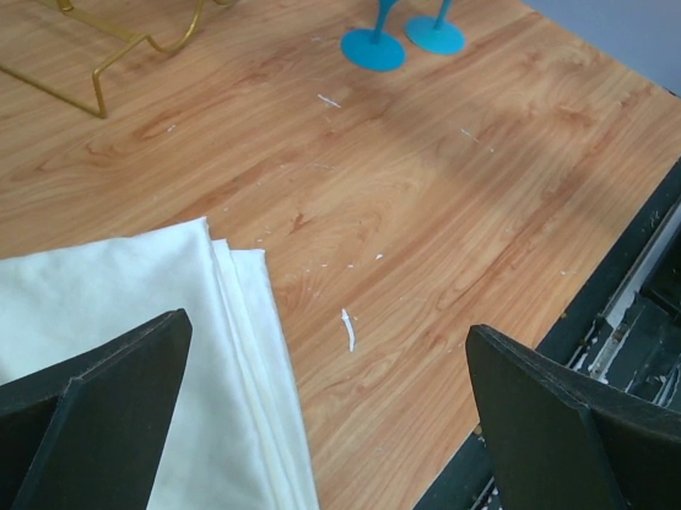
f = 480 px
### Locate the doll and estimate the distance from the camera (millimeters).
no doll in this image

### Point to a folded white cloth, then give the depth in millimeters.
95,296, 312 millimeters

